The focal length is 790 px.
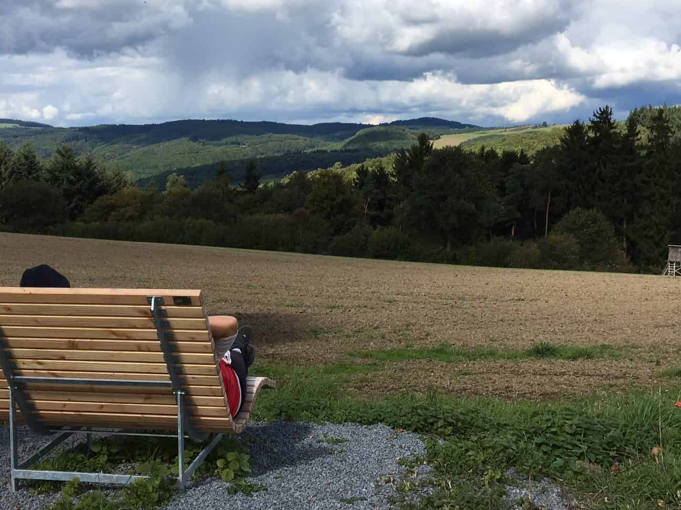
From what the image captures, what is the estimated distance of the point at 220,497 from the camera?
512 centimetres

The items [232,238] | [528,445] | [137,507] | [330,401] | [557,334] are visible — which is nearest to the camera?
[137,507]

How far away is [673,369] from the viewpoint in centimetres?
1316

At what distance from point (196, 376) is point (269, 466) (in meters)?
1.06

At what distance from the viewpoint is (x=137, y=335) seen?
4.95 m

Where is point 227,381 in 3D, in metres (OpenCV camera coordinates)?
(-0.81, 0.90, 5.69)

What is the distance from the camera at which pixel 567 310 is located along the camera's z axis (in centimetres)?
2549

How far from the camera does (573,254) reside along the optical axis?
6477 centimetres

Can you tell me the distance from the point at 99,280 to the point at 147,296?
2756 cm

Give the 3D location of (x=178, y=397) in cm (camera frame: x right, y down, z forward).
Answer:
(-106, 93, 520)

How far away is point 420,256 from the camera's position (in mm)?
67589

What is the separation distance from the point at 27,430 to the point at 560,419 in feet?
14.5

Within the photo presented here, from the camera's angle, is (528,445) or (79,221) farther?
(79,221)

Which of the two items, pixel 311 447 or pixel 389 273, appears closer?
pixel 311 447

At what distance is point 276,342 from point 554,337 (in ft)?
21.4

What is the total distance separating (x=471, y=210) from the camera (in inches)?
2751

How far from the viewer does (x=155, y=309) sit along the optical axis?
4774mm

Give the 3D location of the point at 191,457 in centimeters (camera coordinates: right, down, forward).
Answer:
(-109, 148, 582)

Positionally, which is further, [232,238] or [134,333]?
[232,238]

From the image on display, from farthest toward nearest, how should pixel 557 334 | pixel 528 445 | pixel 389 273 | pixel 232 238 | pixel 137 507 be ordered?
pixel 232 238, pixel 389 273, pixel 557 334, pixel 528 445, pixel 137 507

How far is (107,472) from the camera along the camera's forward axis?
5579mm

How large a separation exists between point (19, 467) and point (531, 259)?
2386 inches

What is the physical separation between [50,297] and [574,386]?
27.9ft
